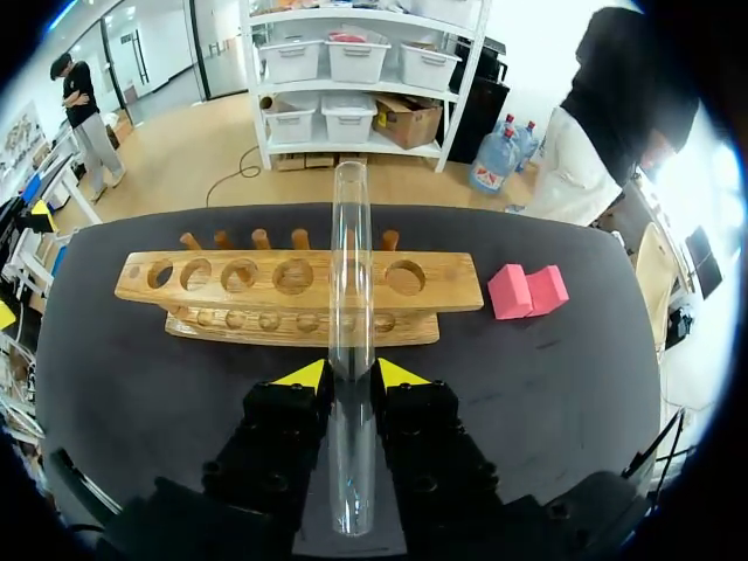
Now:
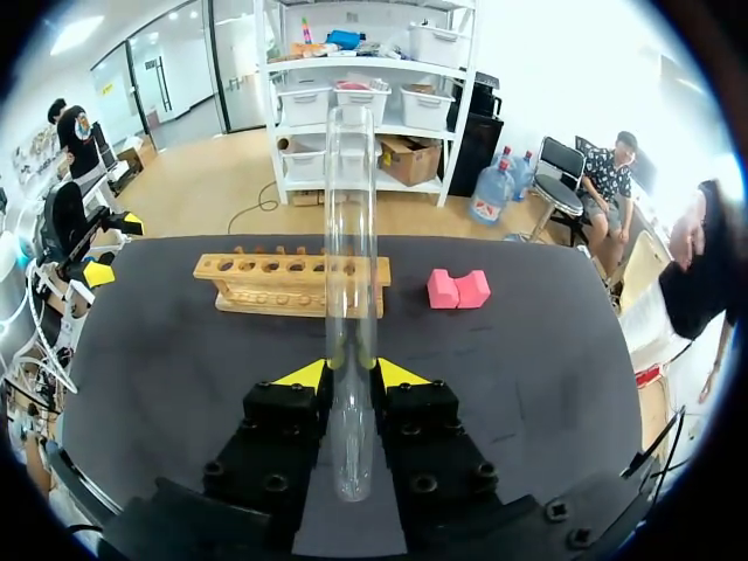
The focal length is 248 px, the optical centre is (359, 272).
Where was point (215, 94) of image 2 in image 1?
[194, 62]
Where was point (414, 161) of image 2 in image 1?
[413, 123]
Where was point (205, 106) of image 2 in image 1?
[184, 77]
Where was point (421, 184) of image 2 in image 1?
[419, 147]
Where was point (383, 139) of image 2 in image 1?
[379, 97]
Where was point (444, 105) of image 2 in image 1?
[449, 64]
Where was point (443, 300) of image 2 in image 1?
[515, 310]
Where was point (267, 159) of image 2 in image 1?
[248, 123]
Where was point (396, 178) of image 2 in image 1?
[392, 140]
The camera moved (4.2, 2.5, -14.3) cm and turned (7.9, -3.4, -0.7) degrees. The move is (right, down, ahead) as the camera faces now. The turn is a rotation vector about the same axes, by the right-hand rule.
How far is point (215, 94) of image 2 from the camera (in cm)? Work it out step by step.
Same point in image 1: (194, 62)
Lens distortion: too large to triangulate
Estimated depth ~ 222.4 cm
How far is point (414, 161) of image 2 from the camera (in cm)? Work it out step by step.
Same point in image 1: (413, 123)
Lens distortion: too large to triangulate
Estimated depth ~ 140.7 cm
